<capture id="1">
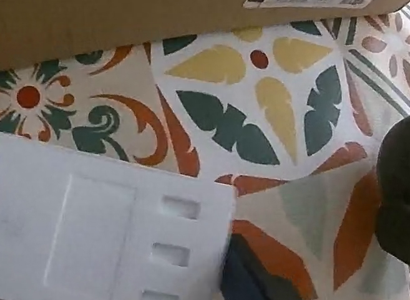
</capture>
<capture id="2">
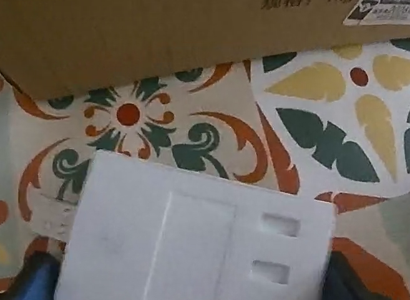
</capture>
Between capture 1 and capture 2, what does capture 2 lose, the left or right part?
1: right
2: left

1

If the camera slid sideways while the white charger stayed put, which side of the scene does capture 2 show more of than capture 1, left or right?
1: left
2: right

1

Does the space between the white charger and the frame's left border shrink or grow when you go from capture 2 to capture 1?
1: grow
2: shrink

2

